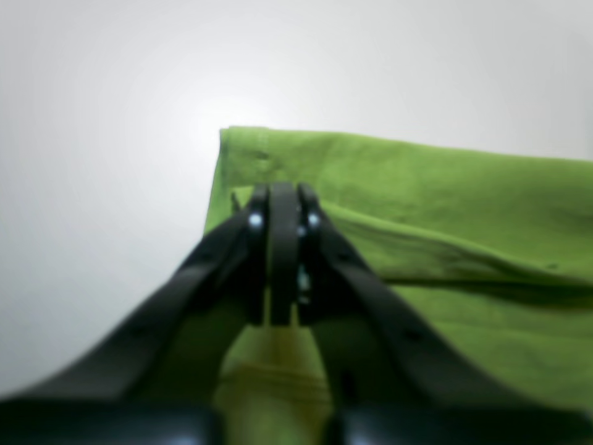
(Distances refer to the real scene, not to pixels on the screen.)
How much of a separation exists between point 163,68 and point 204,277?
0.546ft

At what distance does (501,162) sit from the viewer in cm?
17.4

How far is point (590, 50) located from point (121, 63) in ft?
0.987

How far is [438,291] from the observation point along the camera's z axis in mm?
162

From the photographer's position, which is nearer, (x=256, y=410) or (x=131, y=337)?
(x=131, y=337)

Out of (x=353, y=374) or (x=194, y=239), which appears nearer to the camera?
(x=353, y=374)

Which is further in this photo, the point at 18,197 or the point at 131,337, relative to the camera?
the point at 18,197

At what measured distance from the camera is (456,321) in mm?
159

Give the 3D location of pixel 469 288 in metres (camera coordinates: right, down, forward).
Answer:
(0.081, 0.031, 0.163)

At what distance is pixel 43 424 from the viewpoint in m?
0.037

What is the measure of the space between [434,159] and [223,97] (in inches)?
4.72

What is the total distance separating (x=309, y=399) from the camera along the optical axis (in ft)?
0.452

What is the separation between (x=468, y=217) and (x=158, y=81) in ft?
0.600

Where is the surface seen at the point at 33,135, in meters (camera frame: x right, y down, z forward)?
(-0.142, -0.047, 0.172)

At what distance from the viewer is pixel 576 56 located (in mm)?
230

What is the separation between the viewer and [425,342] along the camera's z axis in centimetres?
6.3

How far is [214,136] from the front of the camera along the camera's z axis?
0.603 ft

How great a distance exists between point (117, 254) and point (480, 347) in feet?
0.579

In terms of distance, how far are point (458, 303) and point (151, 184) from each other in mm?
163

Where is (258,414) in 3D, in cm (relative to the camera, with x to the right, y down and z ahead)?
(-1.6, 7.9, 13.6)

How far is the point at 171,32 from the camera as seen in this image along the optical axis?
20.1cm
